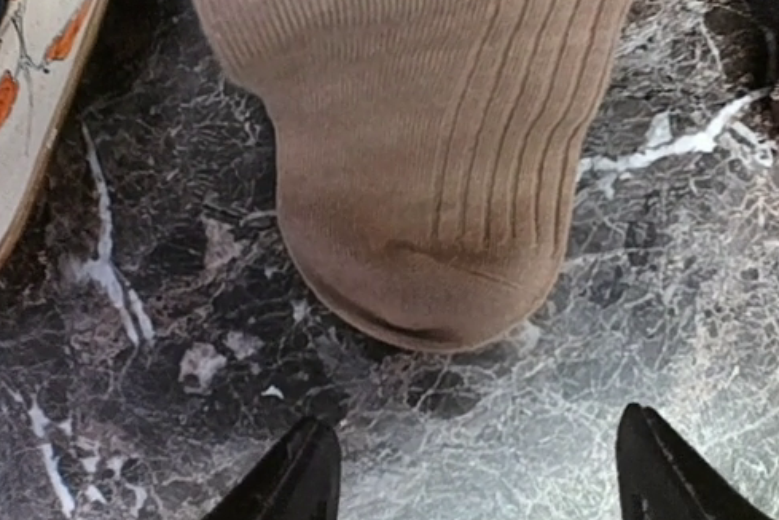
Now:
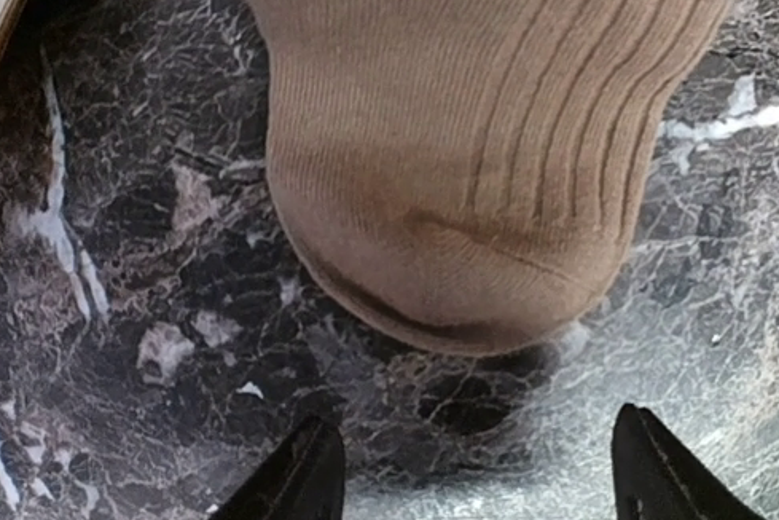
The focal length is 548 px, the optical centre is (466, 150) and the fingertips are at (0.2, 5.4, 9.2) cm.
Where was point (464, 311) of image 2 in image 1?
[435, 316]
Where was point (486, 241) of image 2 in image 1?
[447, 260]
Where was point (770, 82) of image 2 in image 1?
[683, 115]
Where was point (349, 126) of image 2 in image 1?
[339, 180]
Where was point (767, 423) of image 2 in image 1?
[708, 403]
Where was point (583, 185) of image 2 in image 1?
[521, 213]
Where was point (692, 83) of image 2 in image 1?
[613, 124]
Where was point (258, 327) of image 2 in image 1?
[277, 341]
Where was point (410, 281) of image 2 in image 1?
[391, 295]
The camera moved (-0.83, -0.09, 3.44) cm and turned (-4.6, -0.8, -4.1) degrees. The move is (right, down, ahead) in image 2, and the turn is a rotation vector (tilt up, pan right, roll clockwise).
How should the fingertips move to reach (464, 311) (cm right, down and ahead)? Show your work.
Same point in image 1: (435, 316)
Lens distortion: small
Without the rotation = (435, 316) rotated by (4.6, 0.8, 4.1) degrees = (433, 267)
Parallax in y = 267 - 311 = -44 px
Pixels from centre = 267 - 150 = 117 px
Depth = (focal length * move down - pixels from centre * move ahead) / parallax = (548 * (-0.09) - 117 * 3.44) / (-44) = (-49.32 - 402.48) / (-44) = -451.8 / (-44) = 10.3 cm
Right of the camera = (x - centre x) * depth / focal length = (464 - 466) * 10.3 / 548 = 0.0 cm
Down from the camera = (y - centre y) * depth / focal length = (311 - 150) * 10.3 / 548 = 3.0 cm
Offset = (right, down, depth) - fingertips = (0.0, 3.0, 10.3) - (0.2, 5.4, 9.2) = (-0.2, -2.4, 1.1) cm
Would closing now pinch that exact spot? no
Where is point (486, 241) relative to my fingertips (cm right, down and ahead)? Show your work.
Same point in image 1: (447, 260)
Lens distortion: small
Without the rotation = (447, 260) rotated by (4.6, 0.8, 4.1) degrees = (449, 214)
Parallax in x = 449 - 486 = -37 px
Pixels from centre = 449 - 466 = -17 px
Depth = (focal length * move right - pixels from centre * move ahead) / parallax = (548 * (-0.83) - (-17) * 3.44) / (-37) = (-454.84 - (-58.48)) / (-37) = -396.36 / (-37) = 10.7 cm
Right of the camera = (x - centre x) * depth / focal length = (486 - 466) * 10.7 / 548 = 0.4 cm
Down from the camera = (y - centre y) * depth / focal length = (241 - 150) * 10.7 / 548 = 1.8 cm
Offset = (right, down, depth) - fingertips = (0.4, 1.8, 10.7) - (0.2, 5.4, 9.2) = (0.2, -3.6, 1.5) cm
Would closing now pinch that exact spot? no
